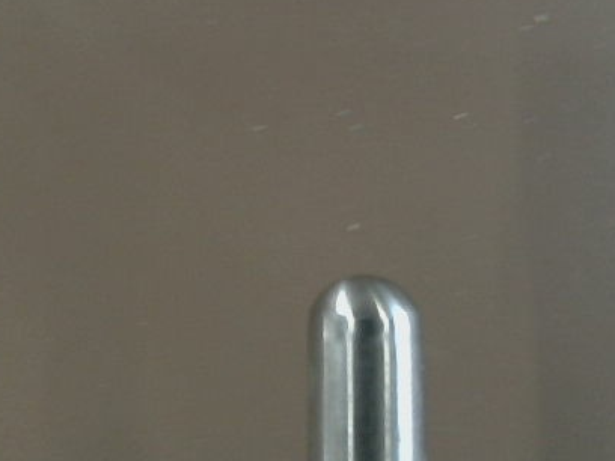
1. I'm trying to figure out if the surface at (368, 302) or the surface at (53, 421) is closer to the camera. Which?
surface at (368, 302)
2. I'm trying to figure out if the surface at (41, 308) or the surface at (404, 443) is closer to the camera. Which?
surface at (404, 443)
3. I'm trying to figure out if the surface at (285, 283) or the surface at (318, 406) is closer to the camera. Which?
surface at (318, 406)
